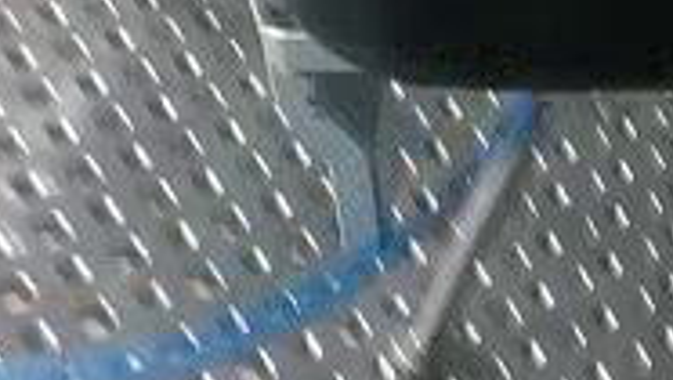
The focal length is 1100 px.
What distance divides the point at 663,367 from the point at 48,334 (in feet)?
0.538

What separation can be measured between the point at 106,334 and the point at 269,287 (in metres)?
0.042

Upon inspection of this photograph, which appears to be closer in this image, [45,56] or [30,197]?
[30,197]

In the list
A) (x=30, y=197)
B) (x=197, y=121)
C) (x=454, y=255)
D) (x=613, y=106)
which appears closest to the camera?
(x=454, y=255)

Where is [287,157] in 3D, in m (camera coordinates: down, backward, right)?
(-0.010, -0.327, -0.014)

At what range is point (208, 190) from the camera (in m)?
0.317

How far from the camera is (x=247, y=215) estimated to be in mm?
311

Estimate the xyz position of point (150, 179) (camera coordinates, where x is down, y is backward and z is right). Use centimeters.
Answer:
(-0.3, -31.2, -5.0)

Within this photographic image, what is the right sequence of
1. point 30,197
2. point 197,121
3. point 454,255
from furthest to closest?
point 197,121
point 30,197
point 454,255

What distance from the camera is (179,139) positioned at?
0.323 metres

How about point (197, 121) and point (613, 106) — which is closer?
point (197, 121)

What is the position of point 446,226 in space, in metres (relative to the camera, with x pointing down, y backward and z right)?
(0.011, -0.322, 0.032)

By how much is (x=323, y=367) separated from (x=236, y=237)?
0.147 feet

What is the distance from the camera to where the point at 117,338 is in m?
0.281

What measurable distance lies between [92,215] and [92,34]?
65 mm

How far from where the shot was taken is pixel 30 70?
1.073 ft

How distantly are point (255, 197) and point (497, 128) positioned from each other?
8.5 cm

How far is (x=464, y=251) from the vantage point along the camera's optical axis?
256mm

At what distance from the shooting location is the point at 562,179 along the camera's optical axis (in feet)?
1.126

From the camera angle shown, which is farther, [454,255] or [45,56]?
[45,56]

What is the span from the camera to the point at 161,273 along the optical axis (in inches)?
11.61

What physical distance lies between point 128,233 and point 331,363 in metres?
0.063

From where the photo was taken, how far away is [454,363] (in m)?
0.295
